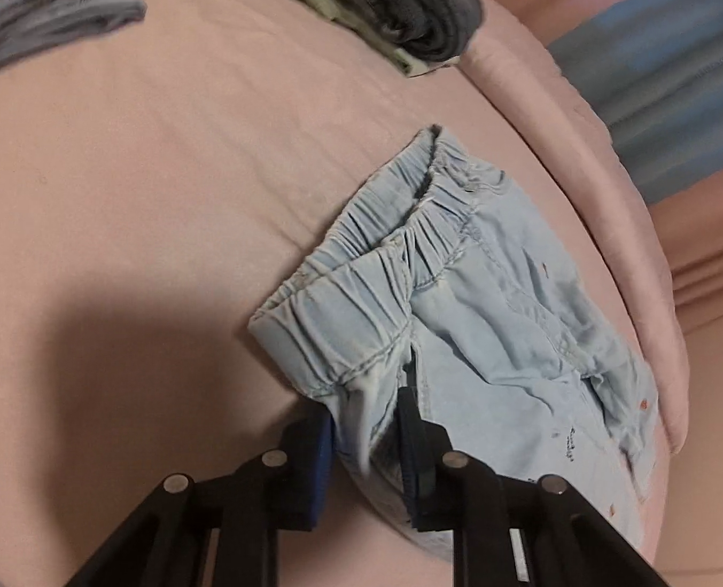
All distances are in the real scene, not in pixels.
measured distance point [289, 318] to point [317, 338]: 13 mm
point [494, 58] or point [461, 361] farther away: point [494, 58]
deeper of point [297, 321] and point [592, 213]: point [592, 213]
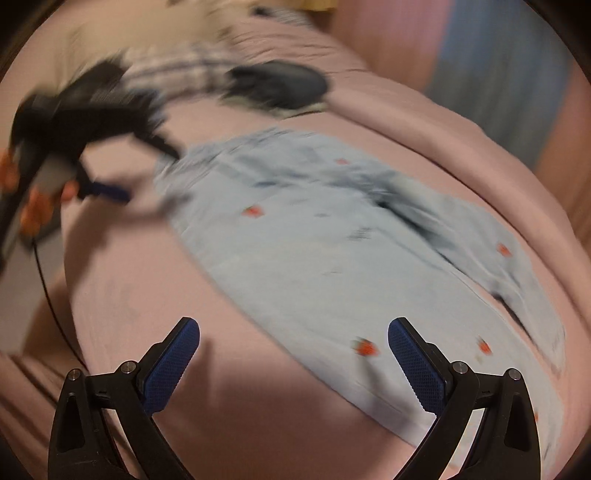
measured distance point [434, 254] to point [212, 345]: 237 mm
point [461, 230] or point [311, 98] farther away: point [311, 98]
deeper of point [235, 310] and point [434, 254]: point [434, 254]
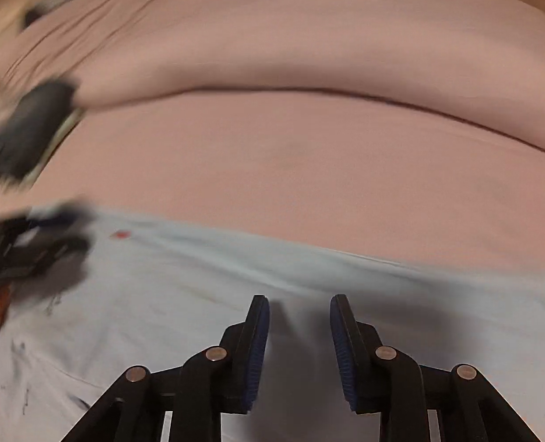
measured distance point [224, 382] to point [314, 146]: 201 mm
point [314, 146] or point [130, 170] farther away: point [130, 170]
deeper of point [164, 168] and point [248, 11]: point [248, 11]
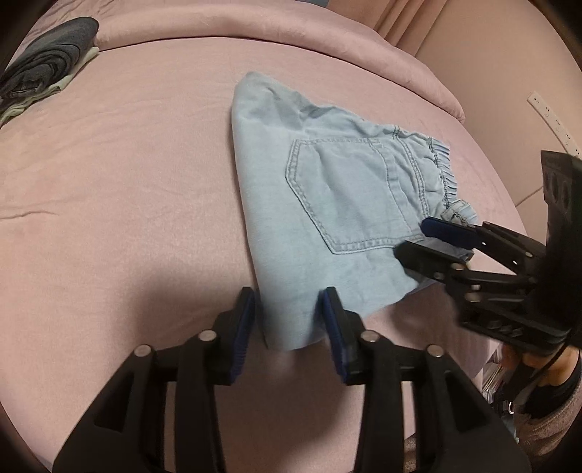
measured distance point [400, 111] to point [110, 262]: 486 mm
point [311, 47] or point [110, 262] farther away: point [311, 47]
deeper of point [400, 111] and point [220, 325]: point [400, 111]
